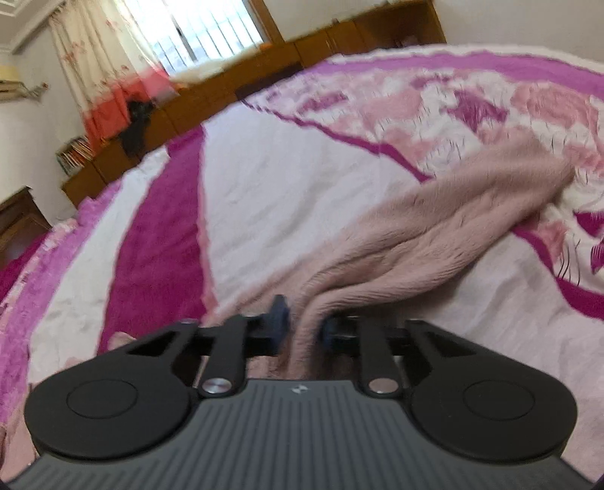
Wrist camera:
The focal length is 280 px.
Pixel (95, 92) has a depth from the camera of 1671 millimeters.
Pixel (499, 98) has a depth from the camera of 219 millimeters.
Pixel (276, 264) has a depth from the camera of 209 millimeters.
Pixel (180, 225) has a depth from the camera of 359 millimeters.
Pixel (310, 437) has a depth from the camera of 42 millimeters.
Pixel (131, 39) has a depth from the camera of 1683 millimeters.
